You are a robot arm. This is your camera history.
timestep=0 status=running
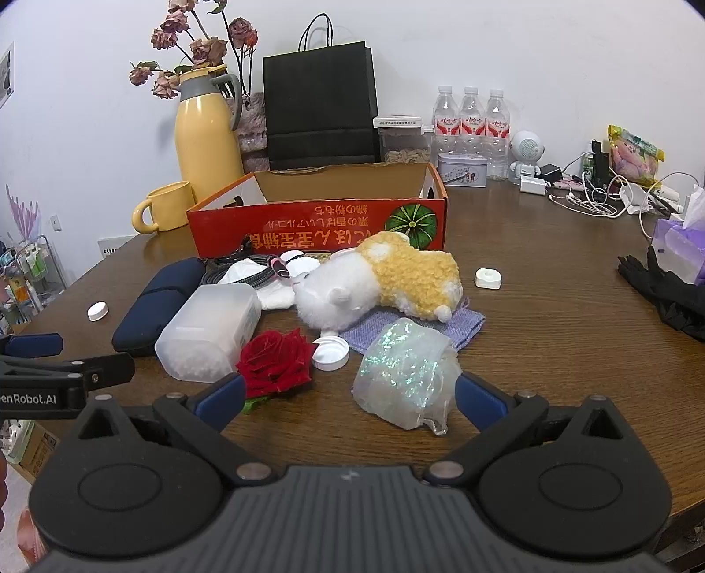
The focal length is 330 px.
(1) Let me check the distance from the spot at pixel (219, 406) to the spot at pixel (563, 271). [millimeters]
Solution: 384 mm
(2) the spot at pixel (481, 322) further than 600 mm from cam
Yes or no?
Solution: no
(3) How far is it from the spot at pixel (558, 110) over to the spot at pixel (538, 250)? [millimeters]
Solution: 540 mm
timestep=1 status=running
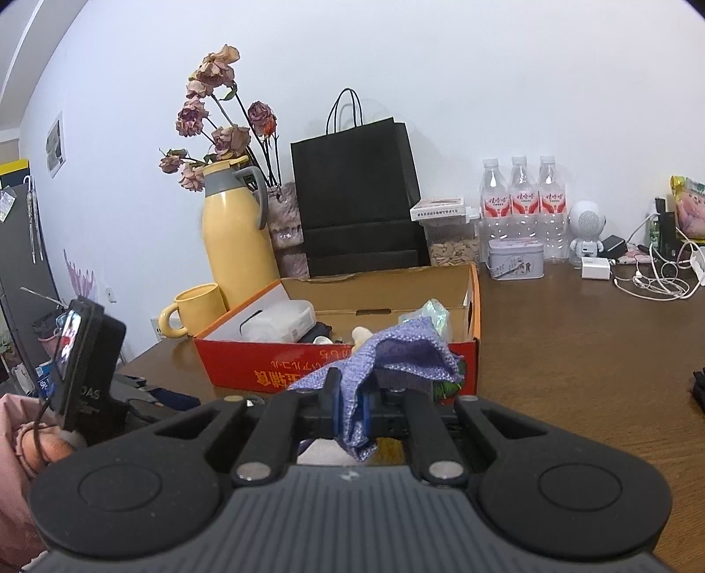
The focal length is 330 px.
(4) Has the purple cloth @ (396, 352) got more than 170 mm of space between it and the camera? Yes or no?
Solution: no
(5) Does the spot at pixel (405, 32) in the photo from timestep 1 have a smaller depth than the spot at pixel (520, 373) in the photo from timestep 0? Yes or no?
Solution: no
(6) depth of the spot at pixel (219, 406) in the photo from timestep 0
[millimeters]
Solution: 104 mm
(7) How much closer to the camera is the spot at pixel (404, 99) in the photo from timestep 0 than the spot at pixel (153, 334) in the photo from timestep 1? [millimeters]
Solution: 668 mm
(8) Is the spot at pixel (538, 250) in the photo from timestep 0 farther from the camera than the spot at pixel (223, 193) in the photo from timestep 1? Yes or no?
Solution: no
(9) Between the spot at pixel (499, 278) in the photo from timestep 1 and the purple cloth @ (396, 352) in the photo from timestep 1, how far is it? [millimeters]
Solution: 528 mm
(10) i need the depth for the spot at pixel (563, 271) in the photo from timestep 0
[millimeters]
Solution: 335 mm
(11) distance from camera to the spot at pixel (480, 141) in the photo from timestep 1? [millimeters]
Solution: 611 mm
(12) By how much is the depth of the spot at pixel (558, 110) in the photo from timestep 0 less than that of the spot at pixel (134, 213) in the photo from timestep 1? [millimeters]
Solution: 518 mm
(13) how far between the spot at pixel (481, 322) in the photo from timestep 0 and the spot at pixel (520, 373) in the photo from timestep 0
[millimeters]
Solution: 60 mm
